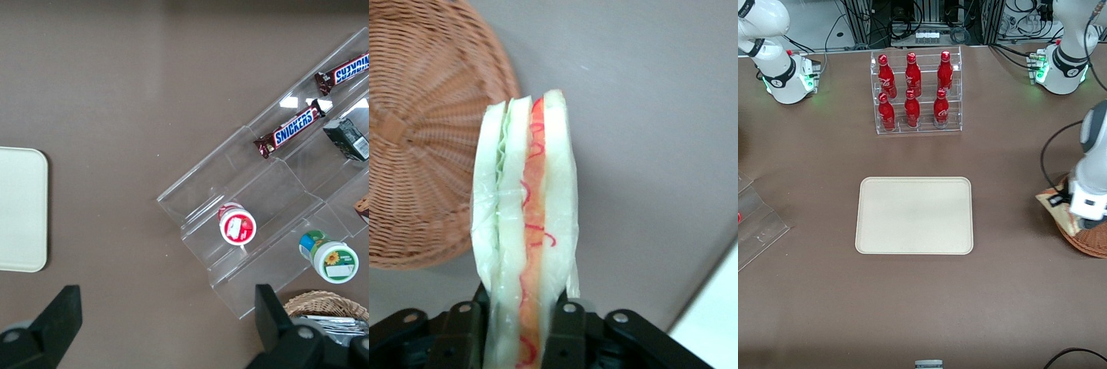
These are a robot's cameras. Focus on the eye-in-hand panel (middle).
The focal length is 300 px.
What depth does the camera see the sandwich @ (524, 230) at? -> I'd say 125 mm.
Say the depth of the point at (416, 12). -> 283 mm from the camera.
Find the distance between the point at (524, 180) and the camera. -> Around 131 mm.
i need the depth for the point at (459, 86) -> About 309 mm.
